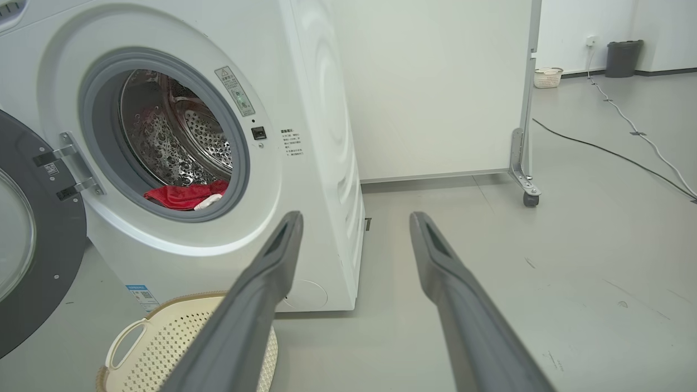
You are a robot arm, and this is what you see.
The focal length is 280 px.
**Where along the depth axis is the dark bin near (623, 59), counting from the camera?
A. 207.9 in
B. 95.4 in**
B.

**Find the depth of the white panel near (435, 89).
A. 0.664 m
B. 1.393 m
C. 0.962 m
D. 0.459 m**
C.

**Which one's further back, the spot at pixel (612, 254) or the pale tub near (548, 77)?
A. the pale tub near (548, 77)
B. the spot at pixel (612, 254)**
A.

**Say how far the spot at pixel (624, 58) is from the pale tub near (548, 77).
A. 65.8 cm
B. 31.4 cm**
A.

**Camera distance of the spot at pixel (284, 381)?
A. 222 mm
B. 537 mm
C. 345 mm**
B.

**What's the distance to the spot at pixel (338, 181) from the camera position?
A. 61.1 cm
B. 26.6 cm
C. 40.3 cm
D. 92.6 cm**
A.

